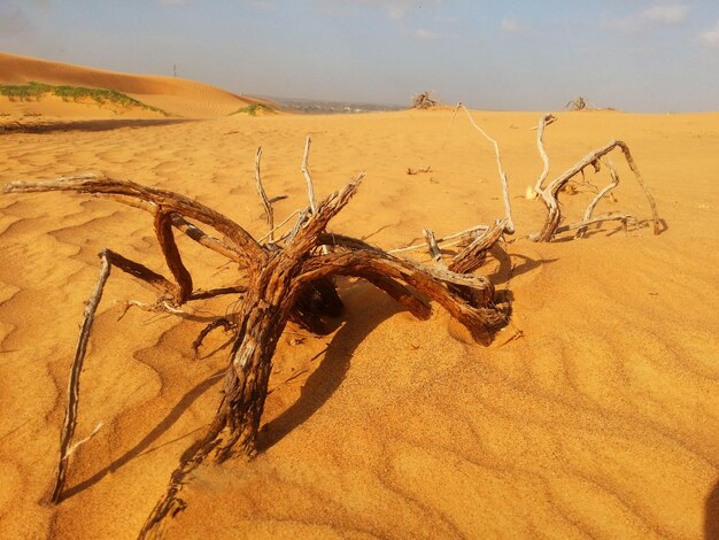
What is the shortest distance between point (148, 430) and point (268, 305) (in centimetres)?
55

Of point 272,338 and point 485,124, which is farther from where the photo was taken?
point 485,124

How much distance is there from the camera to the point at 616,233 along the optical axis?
3.12 metres

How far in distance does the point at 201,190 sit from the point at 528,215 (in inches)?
105

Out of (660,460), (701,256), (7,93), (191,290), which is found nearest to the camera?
(660,460)

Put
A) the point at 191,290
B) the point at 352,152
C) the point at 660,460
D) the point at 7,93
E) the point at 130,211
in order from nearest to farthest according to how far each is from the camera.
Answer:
the point at 660,460, the point at 191,290, the point at 130,211, the point at 352,152, the point at 7,93

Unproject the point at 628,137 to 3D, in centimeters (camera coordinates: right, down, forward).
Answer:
(498, -245, 902)

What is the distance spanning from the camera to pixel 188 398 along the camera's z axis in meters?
1.55

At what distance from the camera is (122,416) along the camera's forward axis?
1.49 m

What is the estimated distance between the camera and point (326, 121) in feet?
41.3

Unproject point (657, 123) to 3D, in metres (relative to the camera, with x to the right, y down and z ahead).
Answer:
(6.56, -3.22, 10.73)

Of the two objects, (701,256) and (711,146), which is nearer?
(701,256)

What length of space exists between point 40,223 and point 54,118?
1154 centimetres

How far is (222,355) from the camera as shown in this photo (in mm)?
1786

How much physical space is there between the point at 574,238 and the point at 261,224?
6.64 feet

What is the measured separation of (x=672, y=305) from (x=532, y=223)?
1.50 metres

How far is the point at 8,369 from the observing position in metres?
1.72

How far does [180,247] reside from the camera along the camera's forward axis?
289cm

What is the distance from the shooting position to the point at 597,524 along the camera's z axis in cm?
113

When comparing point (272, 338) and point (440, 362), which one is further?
point (440, 362)

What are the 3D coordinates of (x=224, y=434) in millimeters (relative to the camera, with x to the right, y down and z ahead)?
(-348, 425, 1257)

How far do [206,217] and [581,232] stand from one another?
2.42m

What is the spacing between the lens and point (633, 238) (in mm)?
2586
